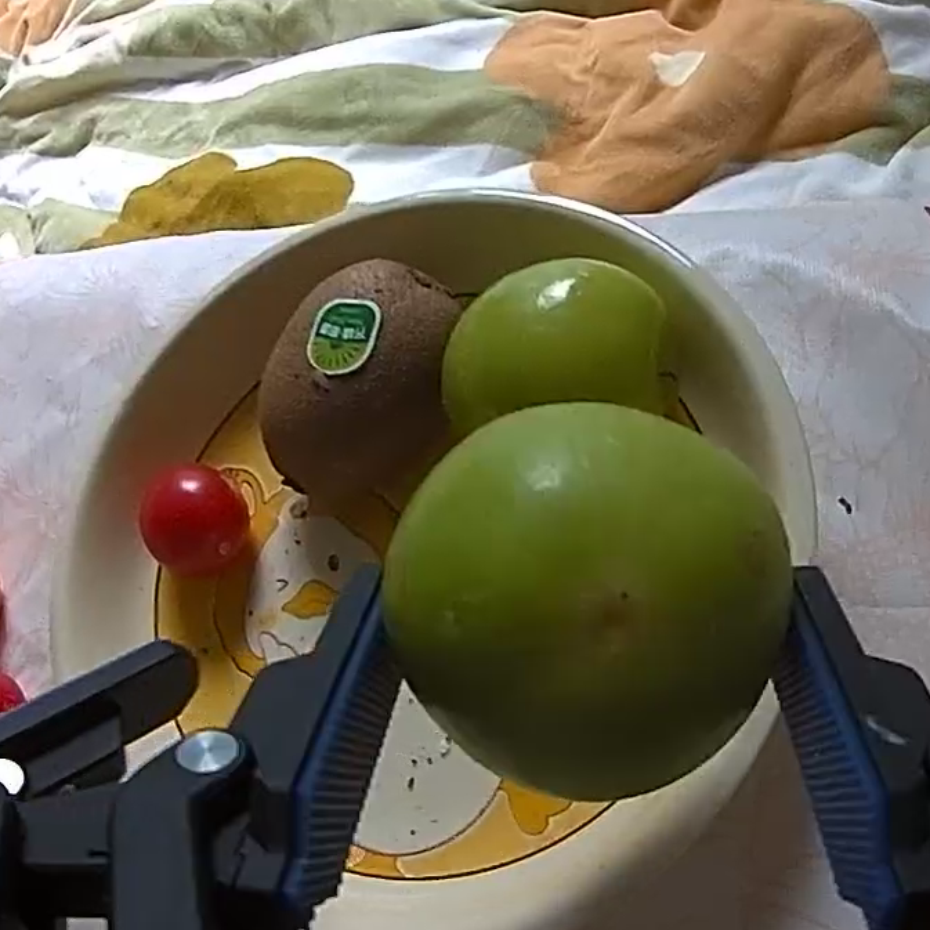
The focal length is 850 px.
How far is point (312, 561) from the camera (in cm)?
21.5
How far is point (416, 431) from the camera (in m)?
0.206
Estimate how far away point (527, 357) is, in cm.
17.8
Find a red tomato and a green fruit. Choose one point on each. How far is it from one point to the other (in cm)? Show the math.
Red tomato: at (192, 517), depth ≈ 20.4 cm
Green fruit: at (583, 586), depth ≈ 8.4 cm
Gap across the image ≈ 10.4 cm
Depth gap = 20.4 − 8.4 = 12.0 cm
Straight-line distance = √(gap across the image² + depth gap²) = √(10.4² + 12.0²) = 15.9 cm
